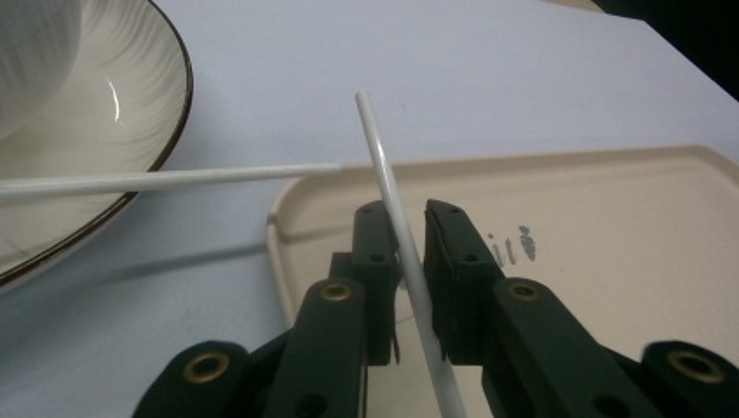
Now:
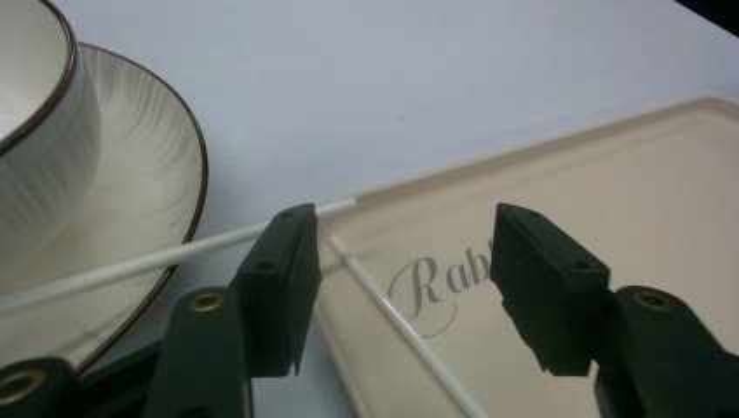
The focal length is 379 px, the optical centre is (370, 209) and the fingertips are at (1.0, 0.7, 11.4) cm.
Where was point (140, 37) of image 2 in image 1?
out of view
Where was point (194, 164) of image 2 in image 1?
[176, 99]
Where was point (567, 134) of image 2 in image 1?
[560, 152]
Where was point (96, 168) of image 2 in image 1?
[65, 74]
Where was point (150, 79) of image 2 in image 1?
[147, 5]
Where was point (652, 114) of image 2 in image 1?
[646, 150]
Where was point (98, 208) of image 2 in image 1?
[62, 127]
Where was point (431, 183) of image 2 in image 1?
[419, 171]
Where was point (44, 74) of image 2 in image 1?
out of view
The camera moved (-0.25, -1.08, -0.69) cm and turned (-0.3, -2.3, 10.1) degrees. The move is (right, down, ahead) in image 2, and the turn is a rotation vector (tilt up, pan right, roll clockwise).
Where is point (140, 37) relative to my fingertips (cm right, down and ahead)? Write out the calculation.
Match in image 1: out of view, so can't triangulate
Depth by eye ~ 23.3 cm
Right of the camera ~ -14.3 cm
Down from the camera ~ -10.7 cm
From the fingertips = (right, down, depth) - fingertips = (-14.3, -10.7, 23.3) - (1.0, 0.7, 11.4) = (-15.3, -11.4, 11.9) cm
Between the fingers? no
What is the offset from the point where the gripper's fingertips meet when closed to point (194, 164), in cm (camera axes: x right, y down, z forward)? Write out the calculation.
Match in image 1: (176, 99)
Lens distortion: small
Corrected for the turn = (176, 99) rotated by (0.3, 2.3, -10.1) degrees = (179, 133)
Parallax in y = 133 - 164 = -31 px
Pixels from centre = 133 - 209 = -76 px
Depth = (focal length * move down - pixels from centre * move ahead) / parallax = (379 * (-1.08) - (-76) * (-0.69)) / (-31) = (-409.32 - 52.44) / (-31) = -461.76 / (-31) = 14.9 cm
Right of the camera = (x - centre x) * depth / focal length = (194 - 370) * 14.9 / 379 = -6.9 cm
Down from the camera = (y - centre y) * depth / focal length = (164 - 209) * 14.9 / 379 = -1.8 cm
From the fingertips = (right, down, depth) - fingertips = (-6.9, -1.8, 14.9) - (1.0, 0.7, 11.4) = (-7.9, -2.5, 3.5) cm
Between the fingers? no
